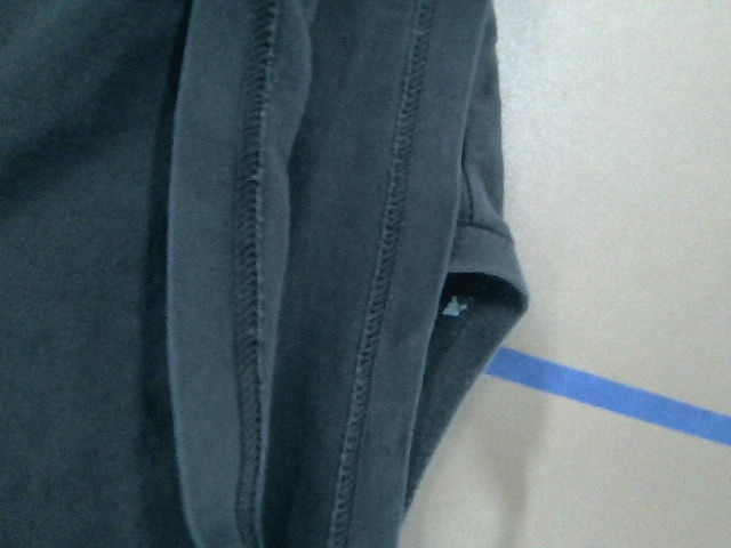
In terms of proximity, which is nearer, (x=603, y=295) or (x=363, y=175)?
(x=363, y=175)

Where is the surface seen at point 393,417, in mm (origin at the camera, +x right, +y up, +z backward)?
(8, -41, -151)

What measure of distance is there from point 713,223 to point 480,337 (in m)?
0.10

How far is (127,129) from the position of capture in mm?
143

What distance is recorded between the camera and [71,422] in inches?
5.31

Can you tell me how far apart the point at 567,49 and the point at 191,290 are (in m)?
0.15

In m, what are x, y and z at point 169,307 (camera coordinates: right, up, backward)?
(-0.051, -0.009, -0.138)

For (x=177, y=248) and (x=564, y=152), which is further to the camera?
(x=564, y=152)

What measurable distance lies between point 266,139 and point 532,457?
127 millimetres

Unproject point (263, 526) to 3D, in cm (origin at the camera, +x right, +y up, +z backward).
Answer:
(-2.8, -6.9, -14.2)

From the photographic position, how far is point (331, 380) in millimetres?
147

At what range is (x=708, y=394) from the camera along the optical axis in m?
0.18

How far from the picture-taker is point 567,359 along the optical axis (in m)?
0.17

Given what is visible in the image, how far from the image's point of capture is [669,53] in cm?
19.0

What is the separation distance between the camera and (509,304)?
162 mm

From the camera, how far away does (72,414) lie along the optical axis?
5.32 inches

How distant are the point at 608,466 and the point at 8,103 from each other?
0.21 metres

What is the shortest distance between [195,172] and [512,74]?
10.8 centimetres

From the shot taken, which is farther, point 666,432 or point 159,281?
point 666,432

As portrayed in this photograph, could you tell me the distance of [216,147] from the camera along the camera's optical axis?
0.14 m

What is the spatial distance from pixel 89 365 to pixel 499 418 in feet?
0.39
